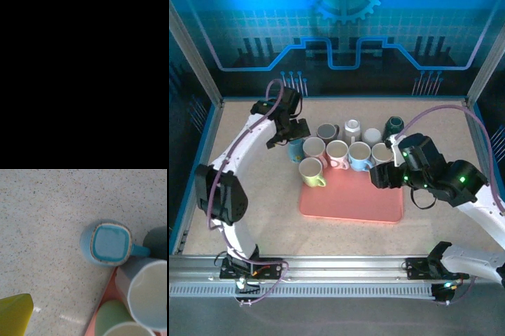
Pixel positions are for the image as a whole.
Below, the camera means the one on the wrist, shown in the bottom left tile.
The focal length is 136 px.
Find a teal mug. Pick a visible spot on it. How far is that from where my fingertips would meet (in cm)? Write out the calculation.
Where the fingertips would meet: pixel (99, 302), depth ≈ 9.3 cm
Teal mug: pixel (111, 242), depth ≈ 15.9 cm
Forward = object depth - fingertip depth = 15.9 - 9.3 = 6.6 cm
Right of the fingertips ≈ 1.5 cm
Down from the fingertips ≈ -4.5 cm
Total distance = sqrt(forward^2 + right^2 + down^2) = sqrt(6.6^2 + 1.5^2 + (-4.5)^2) = 8.1 cm
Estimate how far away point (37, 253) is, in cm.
25.5
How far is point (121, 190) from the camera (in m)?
0.26
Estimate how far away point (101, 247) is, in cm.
15.9
